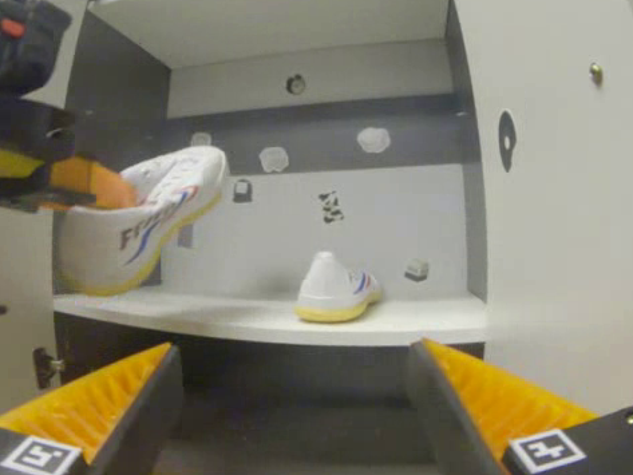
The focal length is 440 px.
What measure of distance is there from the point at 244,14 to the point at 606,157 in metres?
0.553

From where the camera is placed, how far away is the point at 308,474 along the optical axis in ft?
1.283

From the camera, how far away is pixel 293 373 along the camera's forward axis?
25.52 inches

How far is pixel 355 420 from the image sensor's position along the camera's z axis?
53.5cm

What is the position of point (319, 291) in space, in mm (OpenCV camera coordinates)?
(3, 59, 414)

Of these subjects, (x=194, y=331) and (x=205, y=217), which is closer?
(x=194, y=331)

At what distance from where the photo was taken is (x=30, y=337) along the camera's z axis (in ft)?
1.305

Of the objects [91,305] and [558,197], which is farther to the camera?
[91,305]

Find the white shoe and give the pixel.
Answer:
[143, 216]

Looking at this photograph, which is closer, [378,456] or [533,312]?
[533,312]

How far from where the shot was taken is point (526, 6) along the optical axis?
175 millimetres

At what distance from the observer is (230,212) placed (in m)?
0.675

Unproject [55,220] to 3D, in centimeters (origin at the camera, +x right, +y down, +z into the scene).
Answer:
(-31.4, -1.3, 45.3)

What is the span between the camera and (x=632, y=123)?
0.107 meters

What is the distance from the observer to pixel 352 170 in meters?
0.648

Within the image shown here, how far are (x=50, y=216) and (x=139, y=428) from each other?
1.436 ft

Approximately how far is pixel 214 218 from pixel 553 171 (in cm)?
56.5

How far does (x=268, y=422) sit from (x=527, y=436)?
0.510m
